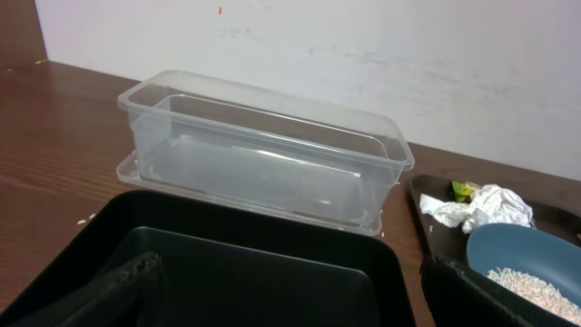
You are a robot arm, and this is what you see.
If a grasp were aimed at the exact centre of this view, on which side of the gripper would the brown serving tray at pixel column 445, row 241 be, right or left?
right
If this image were split down the middle into two tiles, which tile would lack the rice at pixel column 539, row 292, left or right?
left
